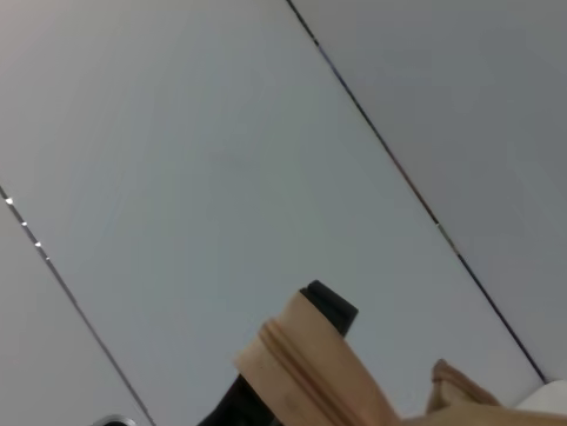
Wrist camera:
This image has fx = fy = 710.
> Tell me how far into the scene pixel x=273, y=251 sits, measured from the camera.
About 0.819 m
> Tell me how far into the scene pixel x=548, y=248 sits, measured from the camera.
About 0.751 m
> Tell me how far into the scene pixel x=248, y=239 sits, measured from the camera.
About 0.815 m
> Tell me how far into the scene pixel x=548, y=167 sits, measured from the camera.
About 0.696 m
